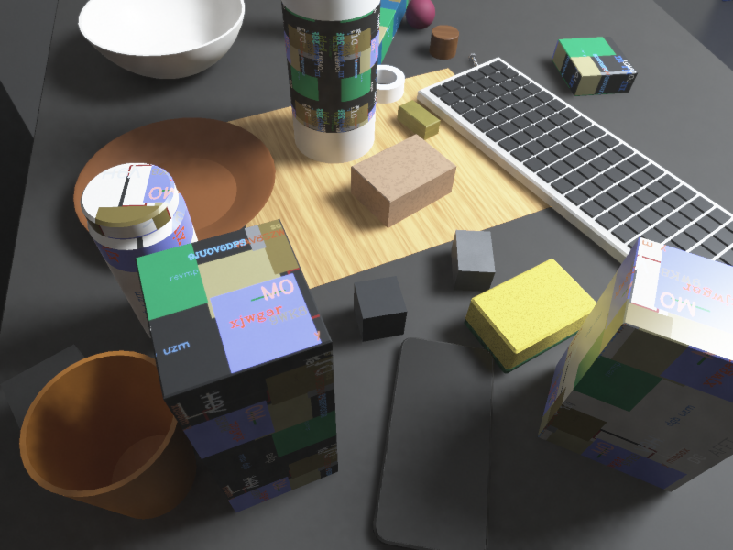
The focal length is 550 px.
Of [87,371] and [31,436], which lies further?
[87,371]

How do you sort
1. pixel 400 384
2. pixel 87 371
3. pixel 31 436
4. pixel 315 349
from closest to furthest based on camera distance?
pixel 315 349 → pixel 31 436 → pixel 87 371 → pixel 400 384

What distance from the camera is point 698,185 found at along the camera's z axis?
1.877ft

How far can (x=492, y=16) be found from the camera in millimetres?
774

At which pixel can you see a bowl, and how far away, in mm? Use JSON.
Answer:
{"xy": [162, 33], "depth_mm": 709}

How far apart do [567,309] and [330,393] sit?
234 millimetres

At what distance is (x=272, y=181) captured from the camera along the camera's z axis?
52.4cm

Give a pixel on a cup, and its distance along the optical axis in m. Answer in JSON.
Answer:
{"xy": [109, 437], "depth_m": 0.366}

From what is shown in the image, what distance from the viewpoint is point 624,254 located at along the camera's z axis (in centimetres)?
49.5

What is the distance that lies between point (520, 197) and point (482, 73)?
0.20 metres

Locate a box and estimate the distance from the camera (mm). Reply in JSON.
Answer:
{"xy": [244, 360], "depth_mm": 232}

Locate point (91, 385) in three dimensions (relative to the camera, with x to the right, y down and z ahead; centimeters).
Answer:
(-16.8, 6.7, 33.3)

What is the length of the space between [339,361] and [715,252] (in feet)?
1.16

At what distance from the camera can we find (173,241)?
0.35 meters

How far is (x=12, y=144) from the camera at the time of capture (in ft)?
3.21

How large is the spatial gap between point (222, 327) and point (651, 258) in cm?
23.3

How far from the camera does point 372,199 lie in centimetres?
51.9

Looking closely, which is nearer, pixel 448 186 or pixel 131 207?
pixel 131 207

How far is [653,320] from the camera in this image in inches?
10.96

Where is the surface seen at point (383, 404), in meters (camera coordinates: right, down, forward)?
(0.013, 0.099, 0.416)
